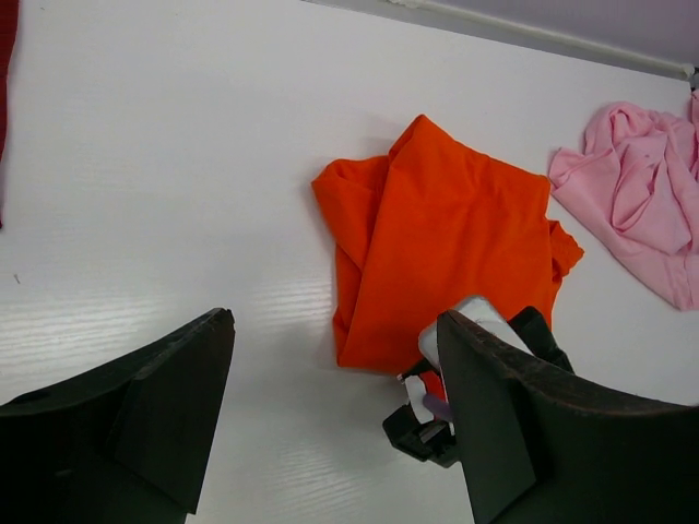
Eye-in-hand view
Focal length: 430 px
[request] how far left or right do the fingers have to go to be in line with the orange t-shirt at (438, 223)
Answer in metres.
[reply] Right: 0.081 metres
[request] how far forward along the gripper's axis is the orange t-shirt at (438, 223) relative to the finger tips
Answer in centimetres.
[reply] 18.3 centimetres
